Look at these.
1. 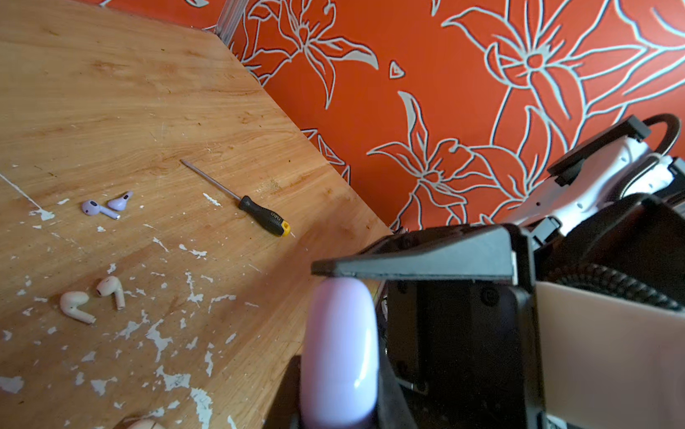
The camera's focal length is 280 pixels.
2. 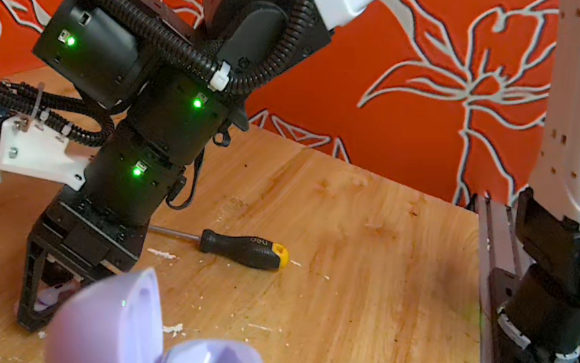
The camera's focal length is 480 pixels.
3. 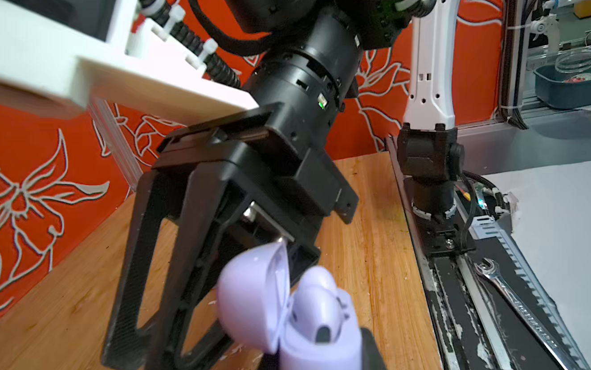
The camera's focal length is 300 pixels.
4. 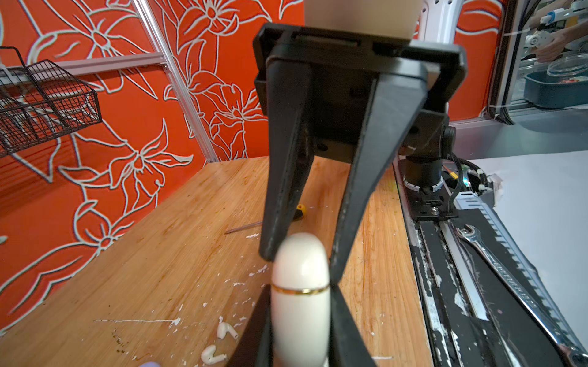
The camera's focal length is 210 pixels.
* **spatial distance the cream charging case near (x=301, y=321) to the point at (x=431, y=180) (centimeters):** 41.6
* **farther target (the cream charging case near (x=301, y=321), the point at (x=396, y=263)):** point at (x=396, y=263)
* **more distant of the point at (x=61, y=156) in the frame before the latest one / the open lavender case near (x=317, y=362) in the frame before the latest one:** point at (x=61, y=156) in the frame before the latest one
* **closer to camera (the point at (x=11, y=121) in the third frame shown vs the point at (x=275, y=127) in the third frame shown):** point at (x=275, y=127) in the third frame shown
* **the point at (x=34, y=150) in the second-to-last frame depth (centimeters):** 68.9
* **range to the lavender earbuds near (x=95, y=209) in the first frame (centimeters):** 28.6
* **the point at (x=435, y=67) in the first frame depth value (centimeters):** 64.6
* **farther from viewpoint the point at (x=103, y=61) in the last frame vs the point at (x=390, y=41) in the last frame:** point at (x=103, y=61) in the last frame
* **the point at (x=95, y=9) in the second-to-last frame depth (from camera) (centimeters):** 9.5
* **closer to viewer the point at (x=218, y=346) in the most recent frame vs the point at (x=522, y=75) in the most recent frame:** point at (x=218, y=346) in the most recent frame
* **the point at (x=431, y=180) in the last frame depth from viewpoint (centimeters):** 39.4
